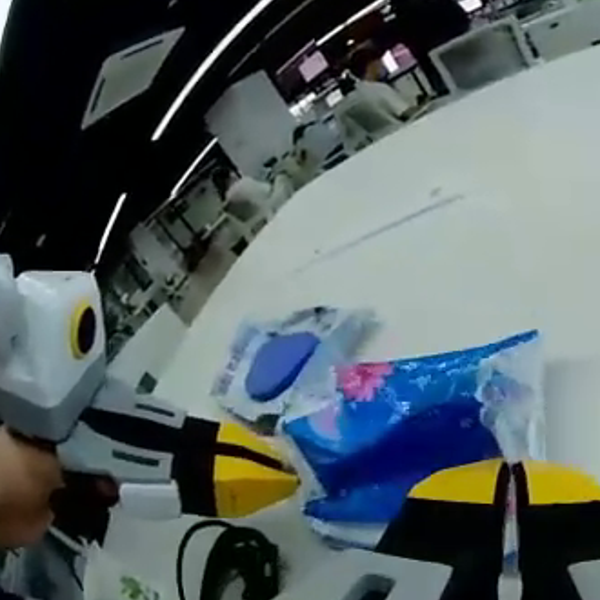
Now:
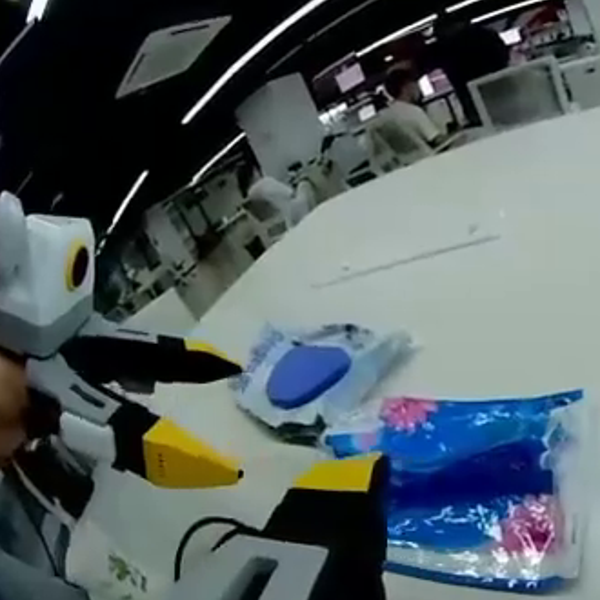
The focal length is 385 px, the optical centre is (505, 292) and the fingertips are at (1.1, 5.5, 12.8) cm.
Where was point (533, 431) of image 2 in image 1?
[464, 388]
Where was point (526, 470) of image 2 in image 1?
[474, 427]
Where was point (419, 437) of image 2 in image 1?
[377, 404]
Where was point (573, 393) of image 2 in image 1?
[525, 335]
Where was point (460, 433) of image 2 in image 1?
[413, 396]
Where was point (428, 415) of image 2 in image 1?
[385, 380]
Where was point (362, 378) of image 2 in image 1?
[328, 357]
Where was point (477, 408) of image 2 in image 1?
[429, 366]
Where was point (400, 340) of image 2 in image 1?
[364, 316]
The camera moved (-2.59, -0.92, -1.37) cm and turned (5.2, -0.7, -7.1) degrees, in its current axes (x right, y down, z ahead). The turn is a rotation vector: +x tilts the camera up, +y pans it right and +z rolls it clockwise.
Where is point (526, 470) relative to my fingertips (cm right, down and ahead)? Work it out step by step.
In image 1: (474, 427)
Lens distortion: large, but it mostly cancels out here
Without the rotation = (474, 427) rotated by (-5.2, 0.7, 7.1) degrees = (458, 463)
Shift in x = 458 - 526 = -68 px
Pixels from centre = 458 - 505 = -47 px
Depth = (focal length · move right - pixels from centre · move ahead) / shift = (385 · (-2.59) - (-47) · (-1.37)) / (-68) = (-997.15 - 64.39) / (-68) = -1061.54 / (-68) = 15.6 cm
Right of the camera ≈ 0.9 cm
Down from the camera ≈ 7.8 cm
Offset = (right, down, depth) - fingertips = (0.9, 7.8, 15.6) - (1.1, 5.5, 12.8) = (-0.2, 2.3, 2.8) cm
Between the fingers? no
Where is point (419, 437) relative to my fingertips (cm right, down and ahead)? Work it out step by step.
In image 1: (377, 404)
Lens distortion: large, but it mostly cancels out here
Without the rotation = (377, 404) rotated by (-5.2, 0.7, 7.1) degrees = (363, 425)
Shift in x = 363 - 419 = -56 px
Pixels from centre = 363 - 505 = -142 px
Depth = (focal length · move right - pixels from centre · move ahead) / shift = (385 · (-2.59) - (-142) · (-1.37)) / (-56) = (-997.15 - 194.54) / (-56) = -1191.69 / (-56) = 21.3 cm
Right of the camera ≈ -5.1 cm
Down from the camera ≈ 8.6 cm
Offset = (right, down, depth) - fingertips = (-5.1, 8.6, 21.3) - (1.1, 5.5, 12.8) = (-6.2, 3.1, 8.5) cm
Between the fingers? no
